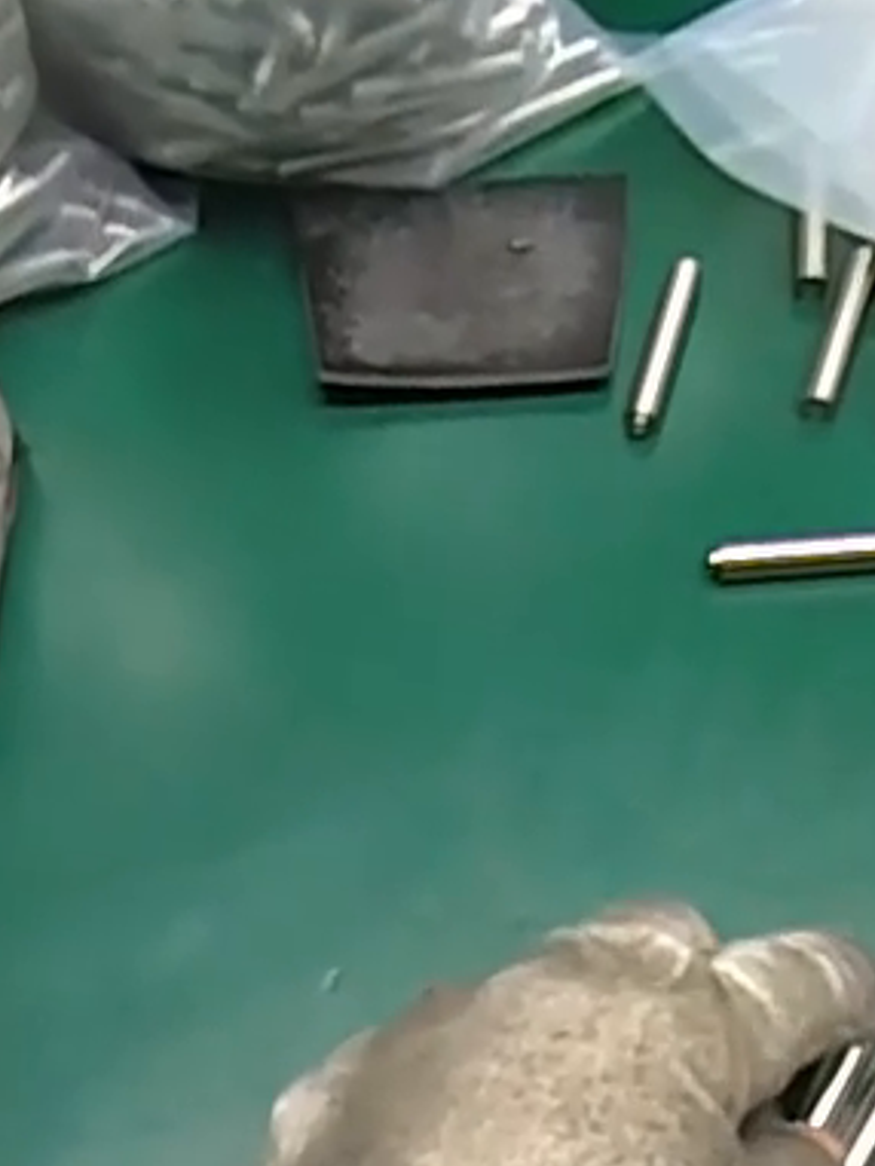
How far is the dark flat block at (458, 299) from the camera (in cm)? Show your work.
Endpoints: (303, 287), (623, 276)
Actual size ≈ 7.4 cm
Size in pixels = sqrt((623 - 303)^2 + (287 - 276)^2) = 320 px
Focal length ≈ 1730 px
Depth = focal length * actual size / size in pixels = 1730 * 7.4 / 320 = 40.0 cm
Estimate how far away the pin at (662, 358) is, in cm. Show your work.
Endpoints: (691, 257), (636, 439)
Actual size ≈ 4.3 cm
Size in pixels = sqrt((691 - 636)^2 + (439 - 257)^2) = 190 px
Depth = focal length * actual size / size in pixels = 1730 * 4.3 / 190 = 39.2 cm
